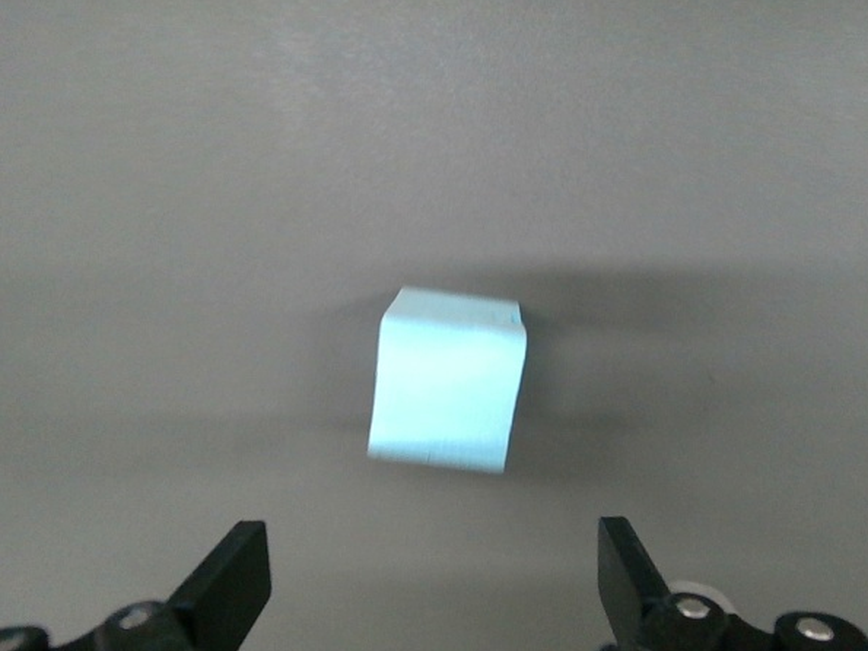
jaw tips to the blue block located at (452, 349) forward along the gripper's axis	5.9 centimetres
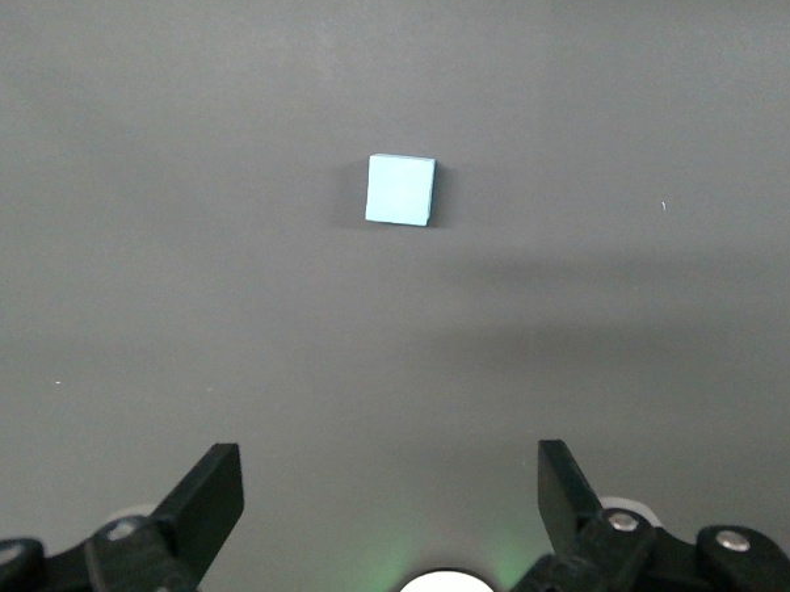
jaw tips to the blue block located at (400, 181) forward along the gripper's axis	31.0 centimetres
